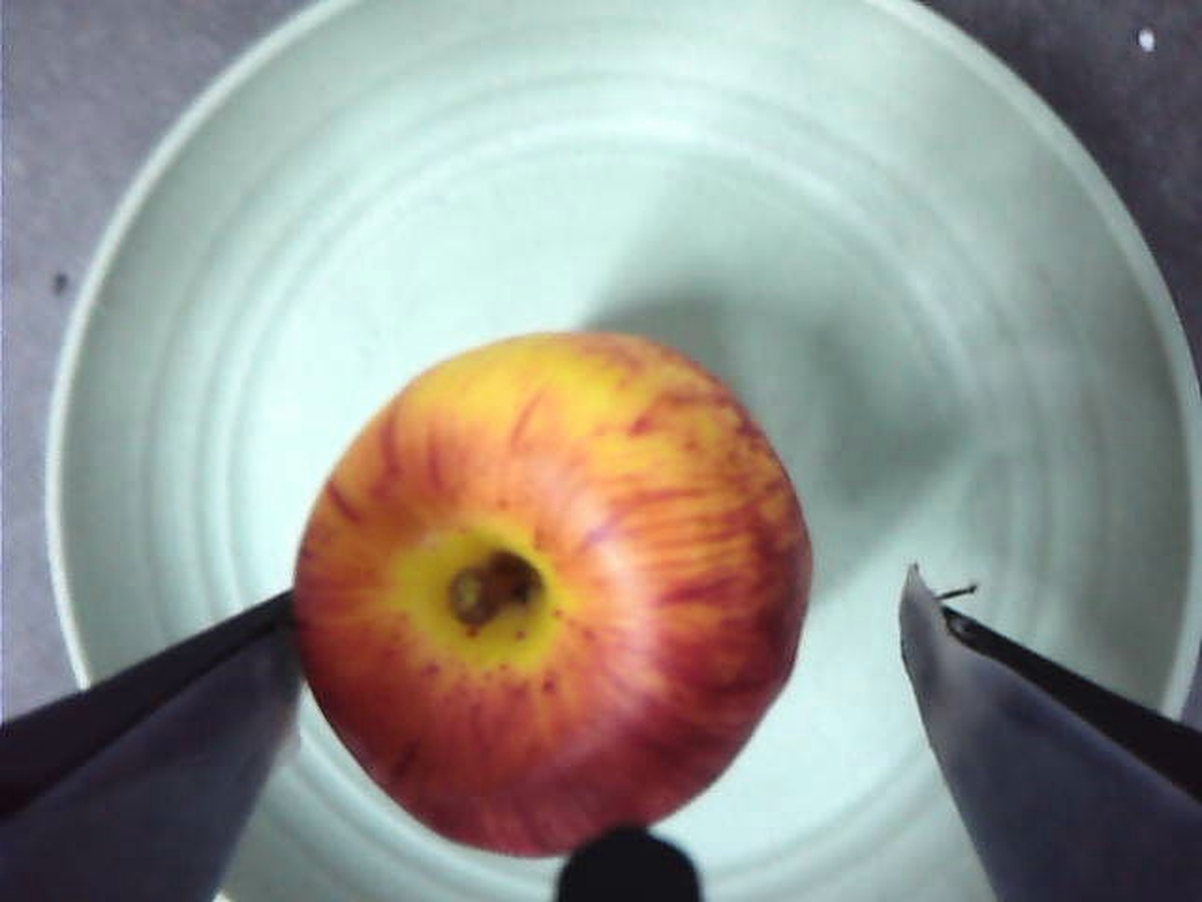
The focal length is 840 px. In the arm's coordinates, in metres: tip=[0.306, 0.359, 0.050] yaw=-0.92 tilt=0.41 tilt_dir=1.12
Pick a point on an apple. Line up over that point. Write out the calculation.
Apple: at (553, 564)
Where the gripper would land: (615, 611)
Offset right in the image ≈ 0.000 m
Offset up in the image ≈ 0.013 m
Image right, in the arm's axes = (cos(yaw), sin(yaw)) = (cos(-0.92), sin(-0.92)) = (0.606, -0.796)
Image up, in the arm's axes = (-sin(yaw), cos(yaw)) = (0.796, 0.606)
Move = offset right × image right + offset up × image up = 0.000 × (0.606, -0.796) + 0.013 × (0.796, 0.606) = (0.010, 0.008) m
Target = tip + move = (0.306, 0.359) + (0.010, 0.008) = (0.316, 0.367) m
Distance to move = √(0.010² + 0.008²) = 0.013 m
Already lined up (within 0.02 m)? 0.013 < 0.02, so yes
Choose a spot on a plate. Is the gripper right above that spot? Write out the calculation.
Plate: at (808, 192)
Where the gripper would land: (615, 611)
Offset right in the image ≈ 0.030 m
Offset up in the image ≈ 0.073 m
Image right, in the arm's axes = (cos(yaw), sin(yaw)) = (cos(-0.92), sin(-0.92)) = (0.606, -0.796)
Image up, in the arm's axes = (-sin(yaw), cos(yaw)) = (0.796, 0.606)
Move = offset right × image right + offset up × image up = 0.030 × (0.606, -0.796) + 0.073 × (0.796, 0.606) = (0.076, 0.020) m
Target = tip + move = (0.306, 0.359) + (0.076, 0.020) = (0.382, 0.379) m
Distance to move = √(0.076² + 0.020²) = 0.079 m
Lined up (within 0.02 m)? 0.079 ≥ 0.02, so no
